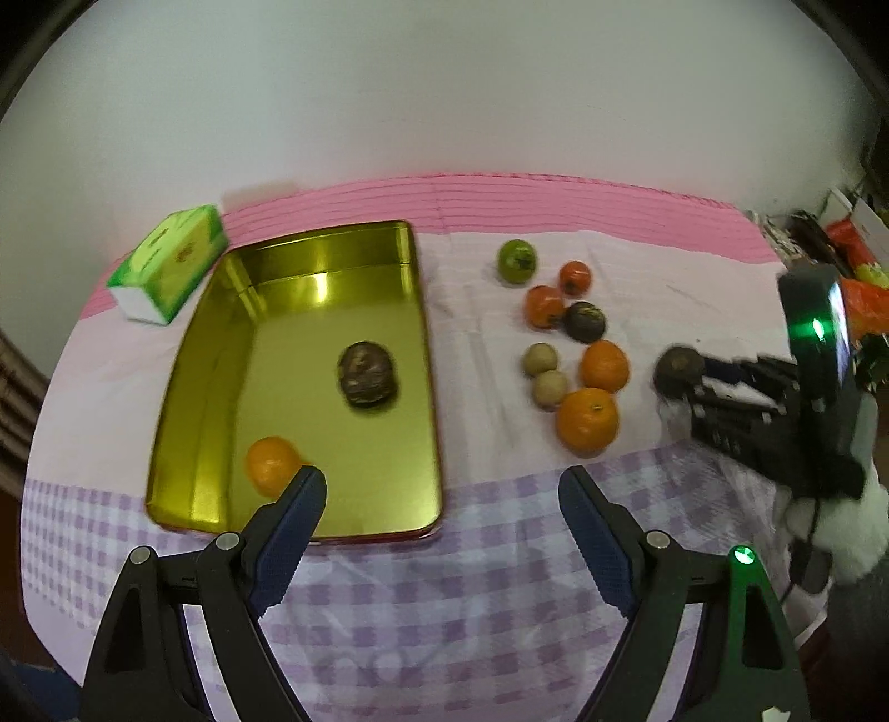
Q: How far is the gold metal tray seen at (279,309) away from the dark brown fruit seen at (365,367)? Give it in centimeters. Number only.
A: 13
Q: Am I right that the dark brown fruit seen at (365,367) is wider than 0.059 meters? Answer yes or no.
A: no
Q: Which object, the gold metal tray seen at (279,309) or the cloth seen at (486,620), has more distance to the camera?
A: gold metal tray
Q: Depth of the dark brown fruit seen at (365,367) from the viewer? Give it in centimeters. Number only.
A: 21
